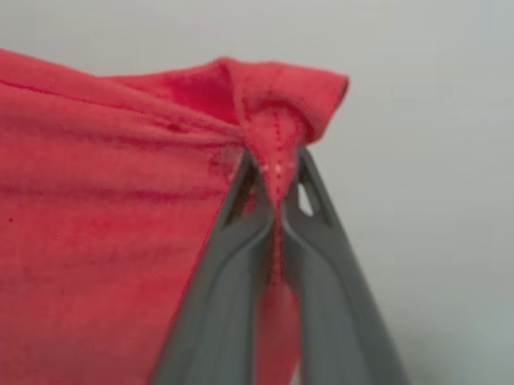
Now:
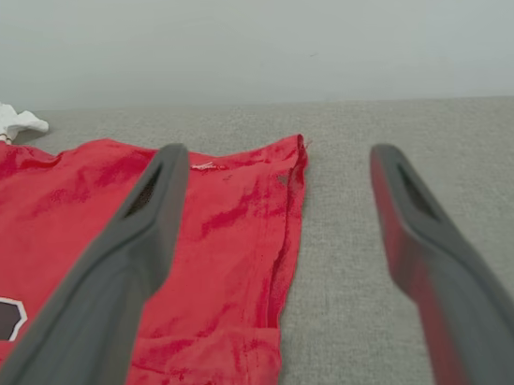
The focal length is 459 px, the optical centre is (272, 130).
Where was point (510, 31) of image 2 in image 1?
[430, 289]
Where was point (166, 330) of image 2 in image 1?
out of view
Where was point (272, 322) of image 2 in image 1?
out of view
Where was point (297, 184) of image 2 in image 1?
out of view
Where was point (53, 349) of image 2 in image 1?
on the gripper
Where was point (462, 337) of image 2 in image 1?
on the gripper
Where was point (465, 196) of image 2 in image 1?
out of view
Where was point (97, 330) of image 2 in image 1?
on the gripper
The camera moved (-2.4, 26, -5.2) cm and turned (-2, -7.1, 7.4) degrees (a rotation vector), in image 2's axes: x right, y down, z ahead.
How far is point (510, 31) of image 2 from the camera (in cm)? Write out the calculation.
Same point in image 1: (430, 289)
Lens distortion: small
Corrected for the turn = (430, 289) rotated by (2, 7.1, -7.4) degrees = (514, 253)
Shift in y = 253 - 31 = 222 px
Pixels from centre = 253 - 130 = 123 px
Depth = (focal length * move down - pixels from centre * move ahead) / shift = (459 * 26 - 123 * (-5.2)) / 222 = (11934 - (-639.6)) / 222 = 12573.6 / 222 = 56.6 cm
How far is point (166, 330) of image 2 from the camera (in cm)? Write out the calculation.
Same point in image 1: out of view, so can't triangulate
Estimated depth ≈ 23.7 cm
